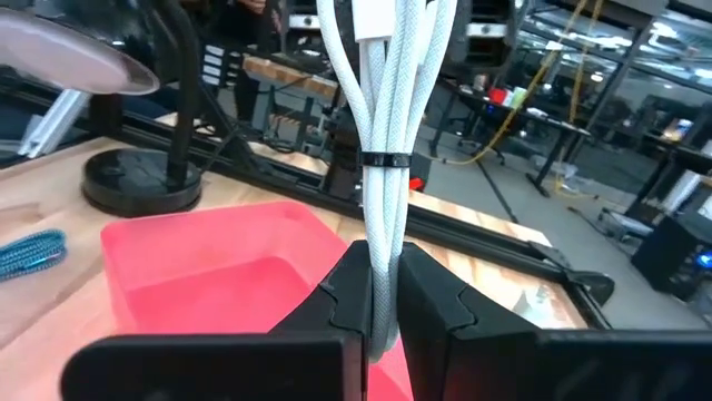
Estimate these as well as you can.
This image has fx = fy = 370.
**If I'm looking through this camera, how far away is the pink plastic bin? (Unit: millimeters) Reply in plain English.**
371 mm.

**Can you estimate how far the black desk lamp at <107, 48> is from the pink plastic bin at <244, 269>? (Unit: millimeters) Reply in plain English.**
That's roughly 222 mm.

